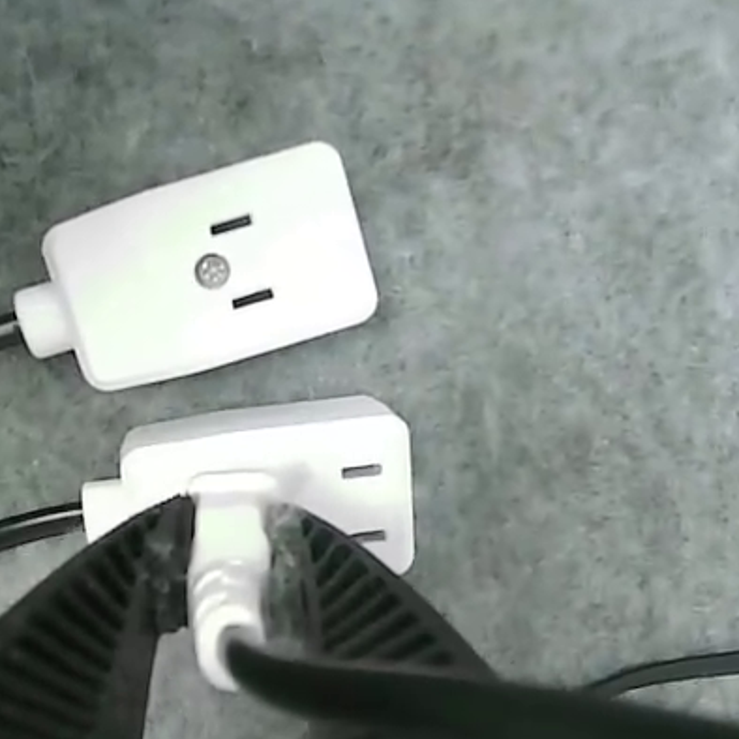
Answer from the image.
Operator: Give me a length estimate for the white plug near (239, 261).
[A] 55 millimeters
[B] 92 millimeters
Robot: A
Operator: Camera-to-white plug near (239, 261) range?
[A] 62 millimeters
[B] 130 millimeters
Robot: B
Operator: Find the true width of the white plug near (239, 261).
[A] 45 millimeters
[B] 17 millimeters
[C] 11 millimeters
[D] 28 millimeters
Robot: D
